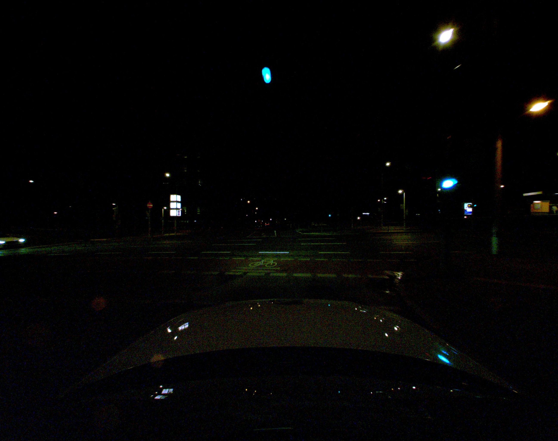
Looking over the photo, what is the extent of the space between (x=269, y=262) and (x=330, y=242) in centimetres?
724

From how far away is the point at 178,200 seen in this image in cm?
2299

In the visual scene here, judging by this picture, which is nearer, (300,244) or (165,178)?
(300,244)

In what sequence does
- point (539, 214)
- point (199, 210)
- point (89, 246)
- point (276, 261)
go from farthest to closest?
point (199, 210) → point (539, 214) → point (89, 246) → point (276, 261)

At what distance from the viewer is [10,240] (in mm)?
17687

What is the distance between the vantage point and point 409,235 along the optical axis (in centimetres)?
1705

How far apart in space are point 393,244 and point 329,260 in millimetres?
7079

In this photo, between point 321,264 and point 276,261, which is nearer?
point 321,264

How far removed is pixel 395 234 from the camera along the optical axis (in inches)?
711

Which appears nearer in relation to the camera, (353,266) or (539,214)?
(353,266)

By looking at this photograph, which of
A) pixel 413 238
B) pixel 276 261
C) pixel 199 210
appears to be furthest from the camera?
pixel 199 210

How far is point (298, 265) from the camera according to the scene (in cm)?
731

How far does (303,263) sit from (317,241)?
25.0 feet

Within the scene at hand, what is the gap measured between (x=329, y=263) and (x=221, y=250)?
610cm

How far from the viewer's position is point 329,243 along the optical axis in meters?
13.9

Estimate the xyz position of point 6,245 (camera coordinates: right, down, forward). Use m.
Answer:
(-23.11, 2.13, 17.46)

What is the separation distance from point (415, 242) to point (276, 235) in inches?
475

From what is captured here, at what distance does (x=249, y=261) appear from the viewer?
26.4 feet

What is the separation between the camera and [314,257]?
9.00 metres

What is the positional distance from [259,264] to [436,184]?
6.02 meters

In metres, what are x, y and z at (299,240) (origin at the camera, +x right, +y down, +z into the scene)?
(1.24, 1.61, 15.68)

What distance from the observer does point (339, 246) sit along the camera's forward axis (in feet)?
41.0

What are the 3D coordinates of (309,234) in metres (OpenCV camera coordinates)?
(2.69, 1.53, 20.75)
